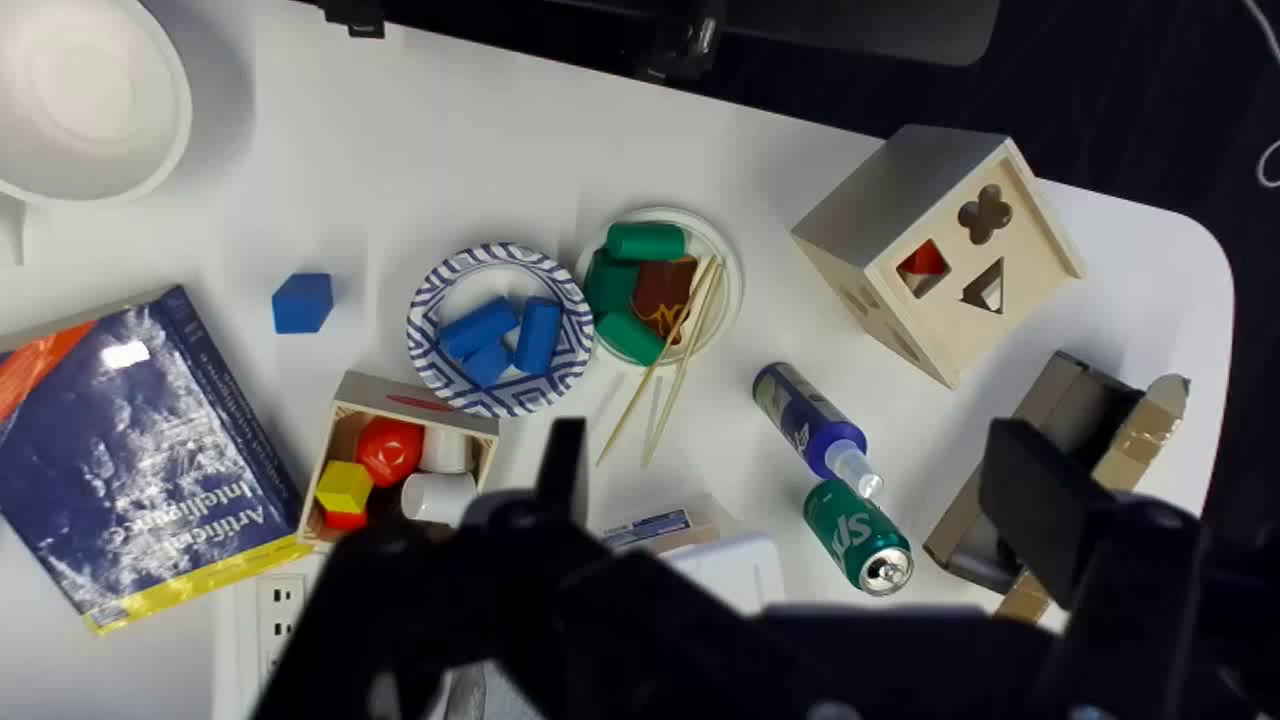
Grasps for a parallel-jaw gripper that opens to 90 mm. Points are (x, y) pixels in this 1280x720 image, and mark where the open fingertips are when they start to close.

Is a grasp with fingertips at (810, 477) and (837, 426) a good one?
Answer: No

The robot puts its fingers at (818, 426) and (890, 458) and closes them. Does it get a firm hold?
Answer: No

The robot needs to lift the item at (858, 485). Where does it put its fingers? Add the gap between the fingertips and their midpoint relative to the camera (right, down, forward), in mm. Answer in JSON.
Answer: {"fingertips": [[831, 500], [878, 430]], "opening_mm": 66, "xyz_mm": [161, 80, 568]}

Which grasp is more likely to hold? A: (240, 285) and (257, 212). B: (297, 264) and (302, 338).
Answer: B

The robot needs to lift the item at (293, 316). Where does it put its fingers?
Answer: [[268, 301], [345, 303]]

